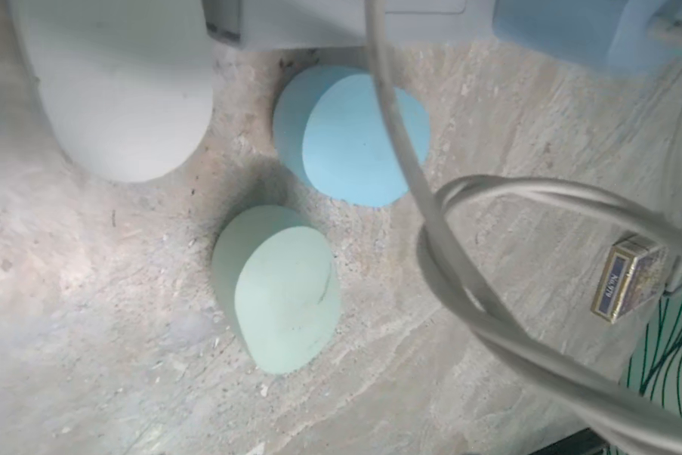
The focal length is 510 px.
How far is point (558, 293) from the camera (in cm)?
36.8
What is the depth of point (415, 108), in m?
0.178
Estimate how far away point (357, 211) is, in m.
0.217
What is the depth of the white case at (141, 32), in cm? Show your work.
Physical size ≈ 4.0 cm
Edges: (28, 64), (203, 16)
Size in pixels = √((203 − 28)² + (64 − 16)²) = 181 px
Distance = focal length × physical size ÷ size in pixels = 510 × 4.0 ÷ 181 = 11.3 cm
